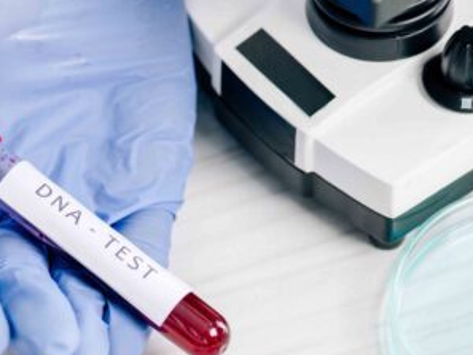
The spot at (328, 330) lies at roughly 24.8 inches from the camera.
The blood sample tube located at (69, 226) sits 24.6 inches from the camera.
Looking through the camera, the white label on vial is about 24.5 inches away.
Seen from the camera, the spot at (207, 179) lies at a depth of 26.3 inches.
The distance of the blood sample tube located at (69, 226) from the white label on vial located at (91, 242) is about 0.3 inches.
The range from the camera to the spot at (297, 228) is 25.7 inches.
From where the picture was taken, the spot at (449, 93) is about 25.0 inches away.
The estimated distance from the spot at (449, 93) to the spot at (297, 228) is 2.3 inches.
